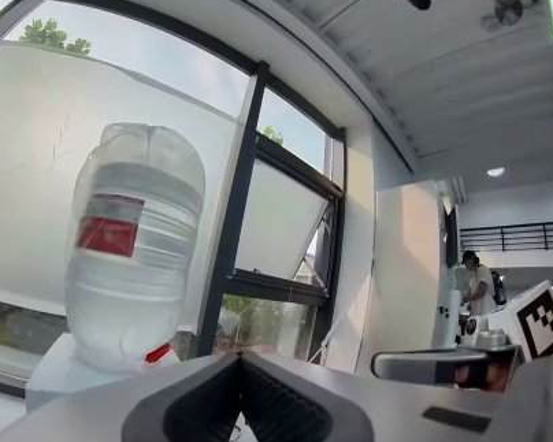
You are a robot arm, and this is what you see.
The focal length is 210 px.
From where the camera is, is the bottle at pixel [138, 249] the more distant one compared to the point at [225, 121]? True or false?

false

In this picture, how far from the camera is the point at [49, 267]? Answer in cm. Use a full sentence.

The point at [49, 267] sits 49.8 cm from the camera.

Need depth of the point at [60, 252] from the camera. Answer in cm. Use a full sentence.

The z-distance from the camera to the point at [60, 252] is 53.8 cm.

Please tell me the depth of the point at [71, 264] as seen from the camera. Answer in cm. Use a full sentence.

The estimated depth of the point at [71, 264] from the camera is 23.7 cm.

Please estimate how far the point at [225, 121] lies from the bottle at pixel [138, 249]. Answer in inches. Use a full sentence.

The bottle at pixel [138, 249] lies at a distance from the point at [225, 121] of about 43.0 in.

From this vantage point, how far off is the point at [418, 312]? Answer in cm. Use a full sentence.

In camera coordinates, the point at [418, 312] has a depth of 99.7 cm.

